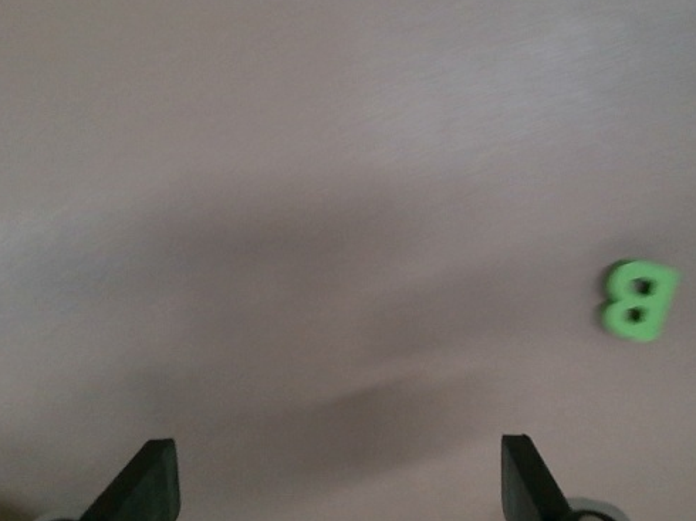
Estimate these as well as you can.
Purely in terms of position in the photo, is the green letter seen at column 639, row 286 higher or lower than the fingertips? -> Higher
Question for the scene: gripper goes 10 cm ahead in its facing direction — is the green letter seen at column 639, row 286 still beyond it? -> No
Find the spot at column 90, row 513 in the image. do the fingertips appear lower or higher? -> Higher
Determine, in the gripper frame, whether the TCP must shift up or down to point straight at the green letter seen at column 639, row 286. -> Up
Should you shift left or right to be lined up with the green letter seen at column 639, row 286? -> right
